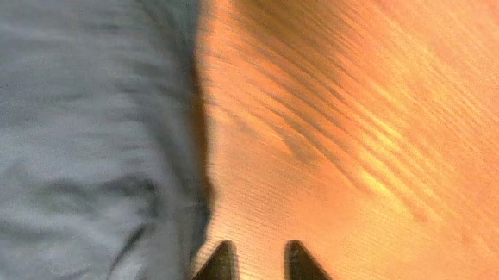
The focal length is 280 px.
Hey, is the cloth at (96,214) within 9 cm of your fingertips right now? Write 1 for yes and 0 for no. 0
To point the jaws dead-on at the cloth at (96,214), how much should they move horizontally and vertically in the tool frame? 13.5 cm to the left, 7.3 cm down
